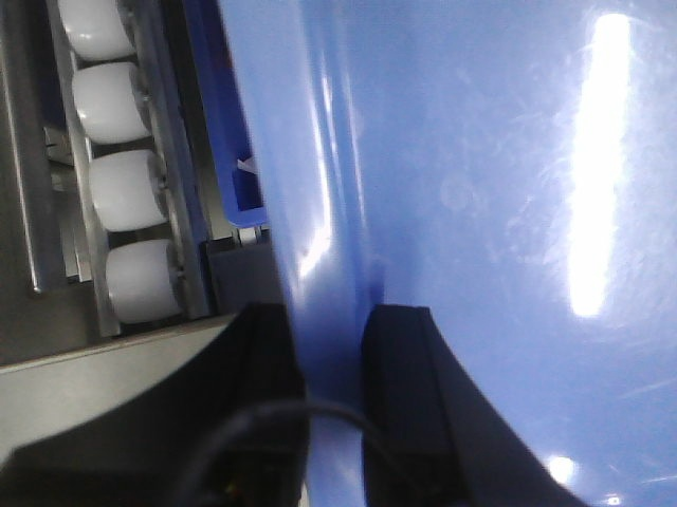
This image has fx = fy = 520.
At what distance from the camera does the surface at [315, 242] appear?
Around 9.6 centimetres
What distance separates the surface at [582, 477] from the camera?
Around 16.2 centimetres
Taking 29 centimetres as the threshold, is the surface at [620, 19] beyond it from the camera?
No
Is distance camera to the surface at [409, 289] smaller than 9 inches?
Yes
